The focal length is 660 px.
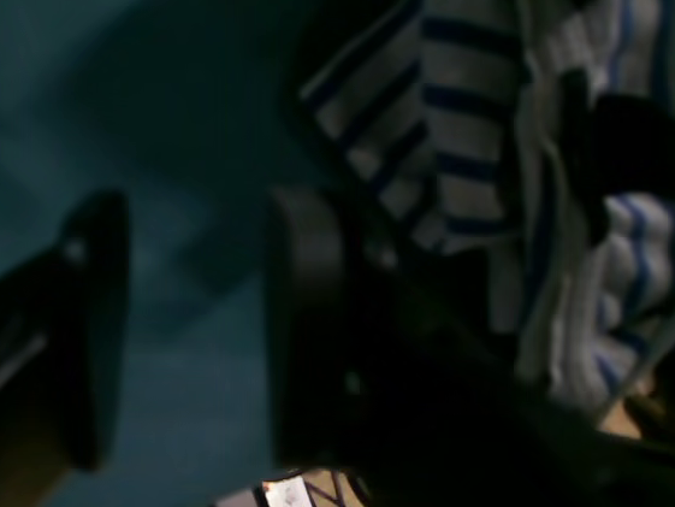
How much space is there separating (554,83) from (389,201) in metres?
0.06

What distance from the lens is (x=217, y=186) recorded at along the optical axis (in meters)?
0.21

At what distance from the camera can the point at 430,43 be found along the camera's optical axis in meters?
0.20

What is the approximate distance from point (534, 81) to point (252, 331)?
10.8 centimetres

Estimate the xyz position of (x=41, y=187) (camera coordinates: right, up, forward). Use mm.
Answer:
(-90, 20, 188)

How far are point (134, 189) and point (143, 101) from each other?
2.8 cm

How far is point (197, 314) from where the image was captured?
0.670 ft

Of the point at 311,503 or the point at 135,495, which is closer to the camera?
the point at 135,495

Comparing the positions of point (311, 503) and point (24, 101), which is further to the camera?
point (311, 503)

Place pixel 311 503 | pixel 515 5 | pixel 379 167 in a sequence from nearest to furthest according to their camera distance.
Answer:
pixel 515 5
pixel 379 167
pixel 311 503

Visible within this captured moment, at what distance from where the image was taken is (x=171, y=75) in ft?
0.68

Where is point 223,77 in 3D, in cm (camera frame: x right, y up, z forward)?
(-3.8, 5.7, 21.4)

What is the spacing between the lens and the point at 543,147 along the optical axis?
0.19 m

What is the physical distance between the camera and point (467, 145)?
19.8 cm

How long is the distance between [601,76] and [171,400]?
0.501ft

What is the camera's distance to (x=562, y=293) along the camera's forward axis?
0.21 m

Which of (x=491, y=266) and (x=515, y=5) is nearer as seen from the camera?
(x=515, y=5)

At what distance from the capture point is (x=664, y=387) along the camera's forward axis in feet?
4.30

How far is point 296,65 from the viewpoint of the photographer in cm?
22.4

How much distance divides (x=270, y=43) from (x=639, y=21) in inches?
4.13

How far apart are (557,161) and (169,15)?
0.411 feet

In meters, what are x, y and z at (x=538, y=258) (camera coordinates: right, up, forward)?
(0.058, -0.002, 0.208)

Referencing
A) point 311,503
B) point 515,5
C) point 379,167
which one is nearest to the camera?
point 515,5
